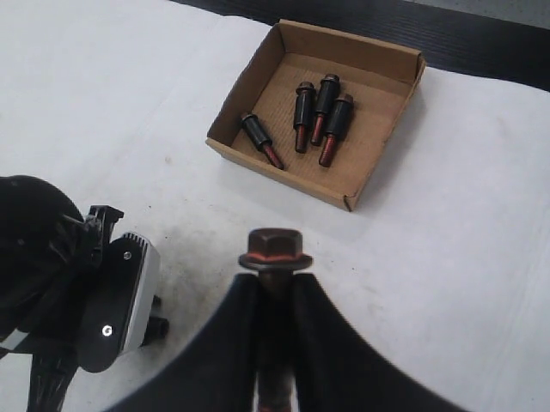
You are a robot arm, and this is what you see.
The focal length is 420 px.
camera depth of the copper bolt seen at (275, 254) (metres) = 0.109
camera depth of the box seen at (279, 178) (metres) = 0.387
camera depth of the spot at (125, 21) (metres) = 0.571
